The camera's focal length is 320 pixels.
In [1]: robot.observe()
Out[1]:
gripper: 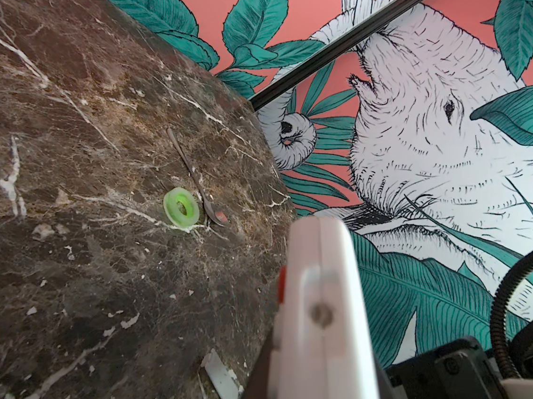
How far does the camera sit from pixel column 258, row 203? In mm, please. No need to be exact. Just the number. 672
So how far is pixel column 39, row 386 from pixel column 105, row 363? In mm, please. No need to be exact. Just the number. 46
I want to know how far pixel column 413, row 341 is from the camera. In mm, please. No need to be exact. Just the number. 771
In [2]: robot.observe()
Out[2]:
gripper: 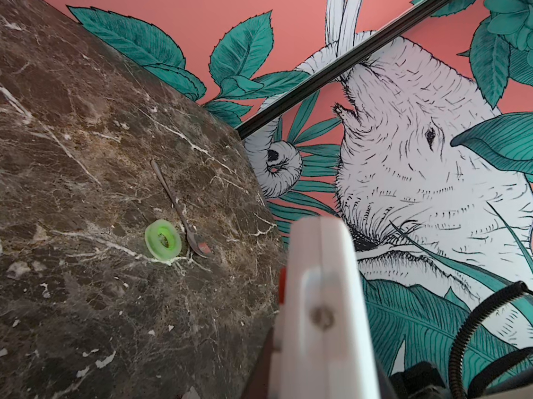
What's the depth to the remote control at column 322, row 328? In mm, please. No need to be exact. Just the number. 57
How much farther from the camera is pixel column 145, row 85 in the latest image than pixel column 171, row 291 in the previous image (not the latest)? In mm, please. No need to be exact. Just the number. 236
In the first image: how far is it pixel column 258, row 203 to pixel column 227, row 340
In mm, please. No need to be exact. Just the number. 297
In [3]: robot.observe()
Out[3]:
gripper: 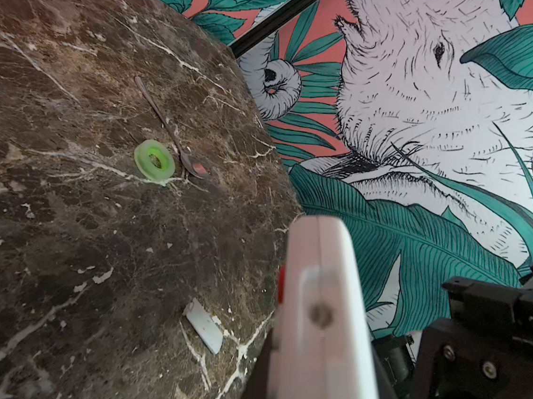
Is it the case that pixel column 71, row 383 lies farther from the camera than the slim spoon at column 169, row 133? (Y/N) N.
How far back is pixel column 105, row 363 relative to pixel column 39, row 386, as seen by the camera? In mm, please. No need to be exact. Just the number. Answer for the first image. 40
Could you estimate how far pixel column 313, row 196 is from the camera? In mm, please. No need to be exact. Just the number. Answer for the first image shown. 910
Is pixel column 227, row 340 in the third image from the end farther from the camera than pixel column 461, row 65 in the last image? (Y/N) N.
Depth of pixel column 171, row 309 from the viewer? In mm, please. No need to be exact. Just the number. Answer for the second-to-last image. 419
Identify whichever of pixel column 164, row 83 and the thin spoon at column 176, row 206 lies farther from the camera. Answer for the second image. pixel column 164, row 83
